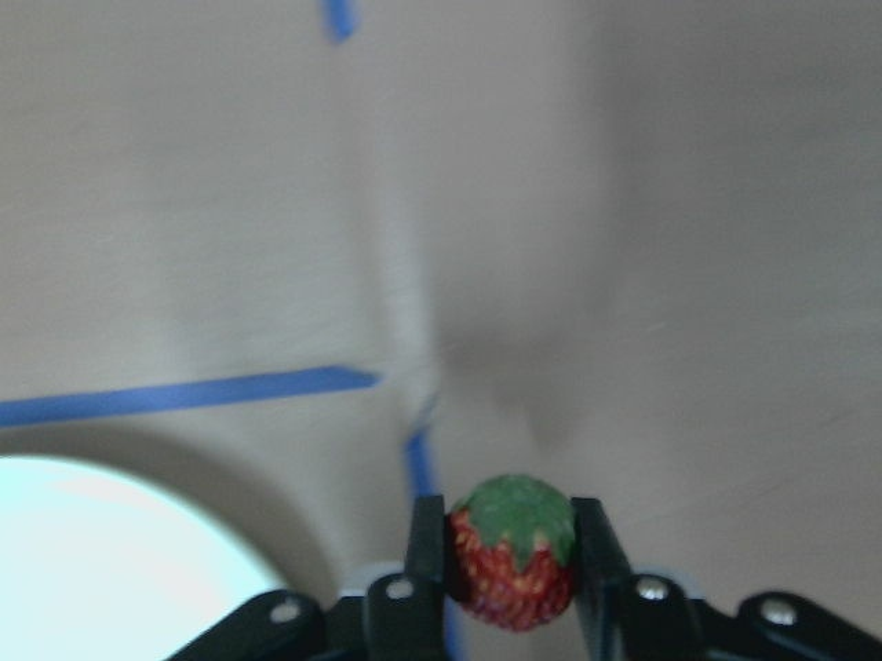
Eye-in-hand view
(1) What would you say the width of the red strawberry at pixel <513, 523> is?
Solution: 1.0 inches
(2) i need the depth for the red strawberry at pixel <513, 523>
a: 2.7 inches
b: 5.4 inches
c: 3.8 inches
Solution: b
